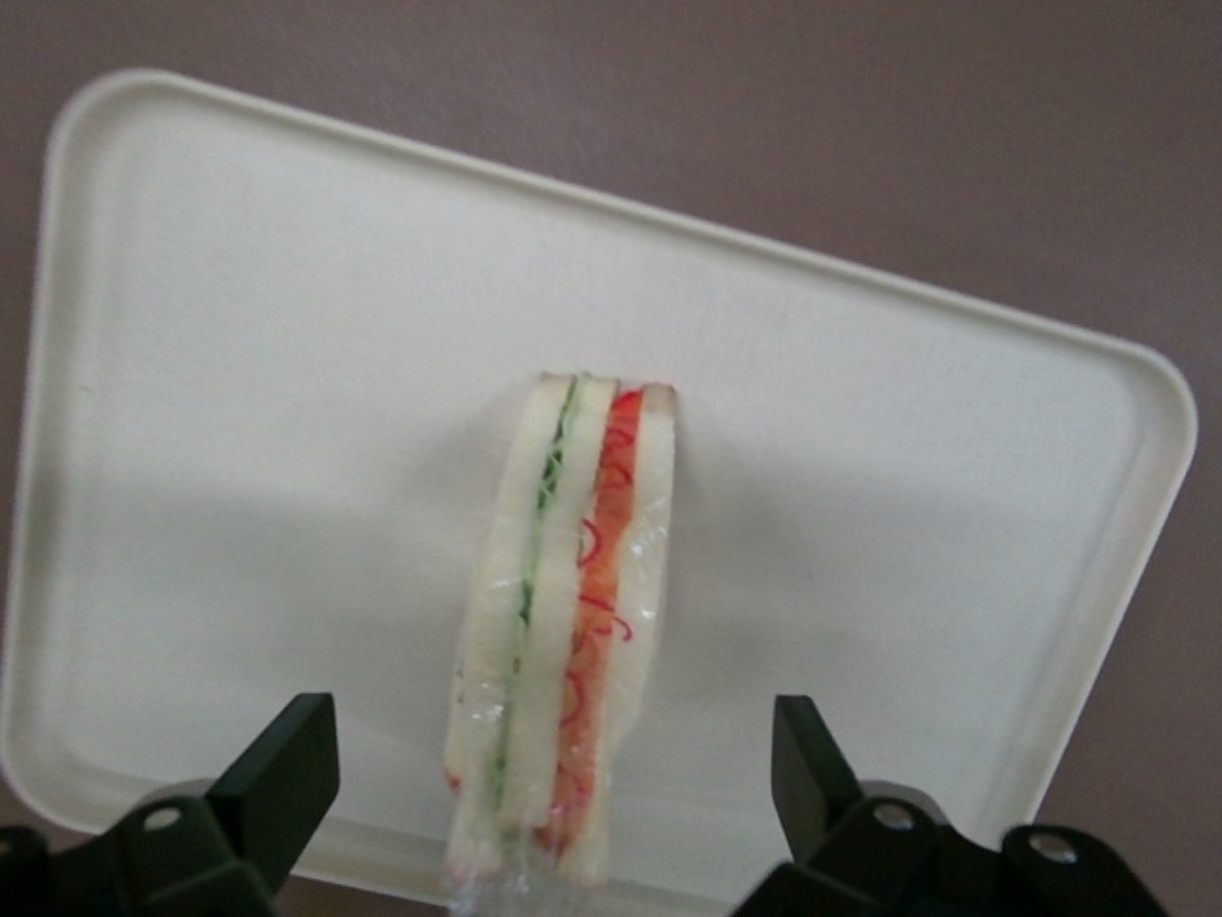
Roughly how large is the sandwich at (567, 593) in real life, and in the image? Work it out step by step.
True span ≈ 14.4 cm
Edges: (518, 864), (606, 379)
Span in the image = √((606 - 518)² + (864 - 379)²) = 493 px
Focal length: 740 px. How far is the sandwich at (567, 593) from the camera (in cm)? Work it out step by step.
Distance = focal length · true span / span in the image = 740 · 14.4 / 493 = 21.6 cm
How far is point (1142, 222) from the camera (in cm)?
24.1
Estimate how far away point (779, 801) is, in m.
0.140
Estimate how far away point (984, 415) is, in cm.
25.4
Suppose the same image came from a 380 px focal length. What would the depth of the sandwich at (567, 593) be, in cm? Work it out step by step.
Distance = focal length · true span / span in the image = 380 · 14.4 / 493 = 11.1 cm
